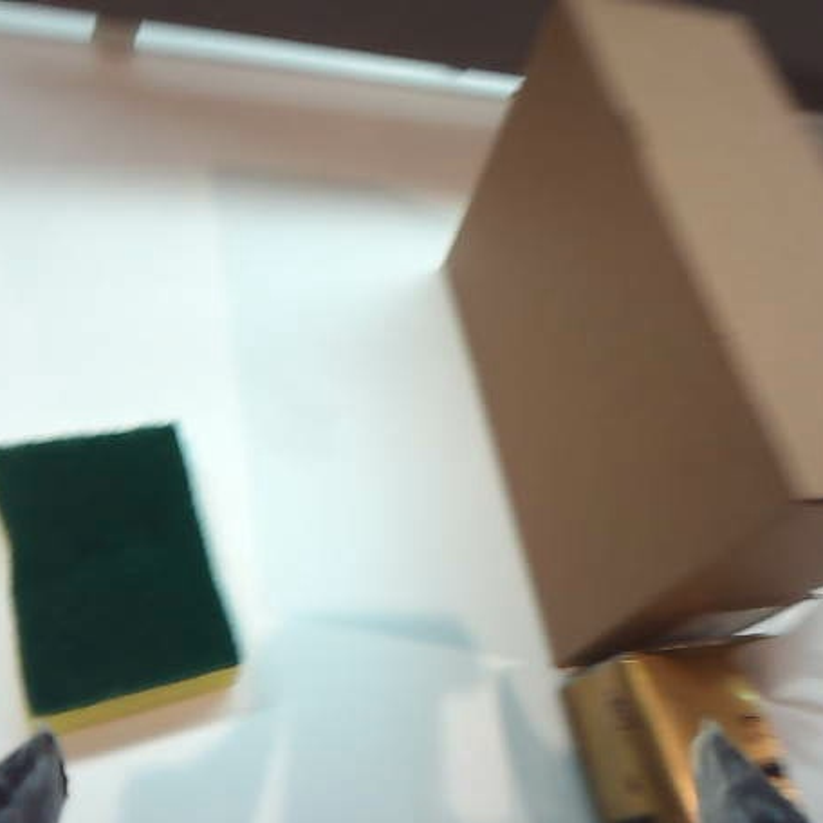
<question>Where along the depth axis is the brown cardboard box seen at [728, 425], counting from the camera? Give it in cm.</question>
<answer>25.2</answer>
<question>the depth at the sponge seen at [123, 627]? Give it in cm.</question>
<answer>28.4</answer>
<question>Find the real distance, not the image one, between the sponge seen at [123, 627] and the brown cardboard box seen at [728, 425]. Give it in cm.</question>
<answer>21.3</answer>
